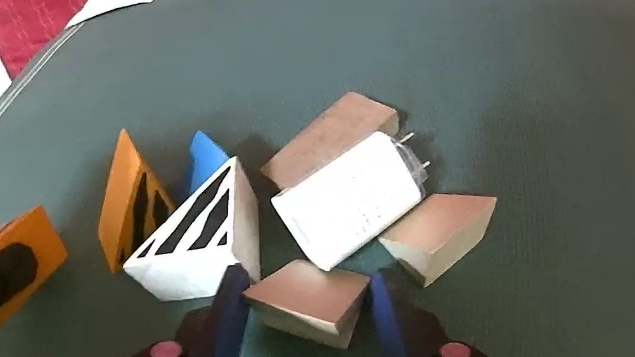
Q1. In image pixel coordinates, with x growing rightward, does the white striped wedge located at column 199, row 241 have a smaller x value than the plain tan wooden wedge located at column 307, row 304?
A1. yes

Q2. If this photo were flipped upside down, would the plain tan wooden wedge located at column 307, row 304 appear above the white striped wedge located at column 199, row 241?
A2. yes

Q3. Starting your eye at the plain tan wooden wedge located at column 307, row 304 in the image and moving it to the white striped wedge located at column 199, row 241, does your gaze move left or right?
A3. left

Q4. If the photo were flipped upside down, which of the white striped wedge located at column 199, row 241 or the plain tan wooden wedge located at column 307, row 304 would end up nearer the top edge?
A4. the plain tan wooden wedge

